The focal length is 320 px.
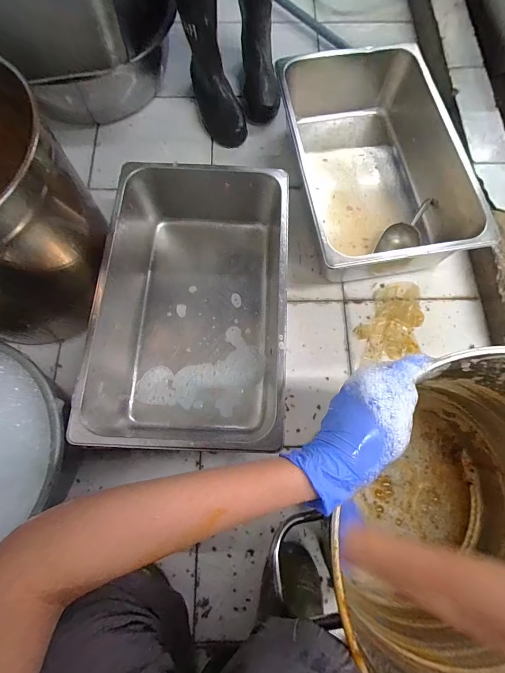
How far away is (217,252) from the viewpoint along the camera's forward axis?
2.473 feet

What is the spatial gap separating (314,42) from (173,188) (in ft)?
2.23

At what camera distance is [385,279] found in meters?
0.72

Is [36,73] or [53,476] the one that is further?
[36,73]

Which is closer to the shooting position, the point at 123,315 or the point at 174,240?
the point at 123,315

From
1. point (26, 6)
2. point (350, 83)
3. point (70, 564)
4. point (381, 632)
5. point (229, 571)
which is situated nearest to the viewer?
point (70, 564)

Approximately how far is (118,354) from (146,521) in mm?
422

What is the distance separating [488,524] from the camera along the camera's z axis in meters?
0.55

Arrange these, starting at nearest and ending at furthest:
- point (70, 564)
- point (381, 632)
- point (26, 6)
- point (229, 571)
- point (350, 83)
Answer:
point (70, 564)
point (381, 632)
point (229, 571)
point (26, 6)
point (350, 83)

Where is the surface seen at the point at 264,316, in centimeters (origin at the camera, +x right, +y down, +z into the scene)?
(2.6, -4.4, 69.6)

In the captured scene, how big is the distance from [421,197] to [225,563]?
34.34 inches

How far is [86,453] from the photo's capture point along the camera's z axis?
60.6cm

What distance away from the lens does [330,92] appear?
831mm

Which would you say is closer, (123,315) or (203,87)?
(123,315)

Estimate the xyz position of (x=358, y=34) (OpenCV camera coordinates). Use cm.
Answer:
(31.9, -91.3, 95.9)

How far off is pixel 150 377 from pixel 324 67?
0.86 m

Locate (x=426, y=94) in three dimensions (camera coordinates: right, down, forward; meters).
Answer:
(0.376, -0.522, 0.685)

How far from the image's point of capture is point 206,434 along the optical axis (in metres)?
0.64

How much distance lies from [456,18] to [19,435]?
1.42 metres

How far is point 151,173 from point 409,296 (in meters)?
0.61

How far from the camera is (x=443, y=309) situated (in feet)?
2.31

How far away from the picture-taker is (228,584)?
55.9 centimetres

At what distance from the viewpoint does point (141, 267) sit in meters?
0.71
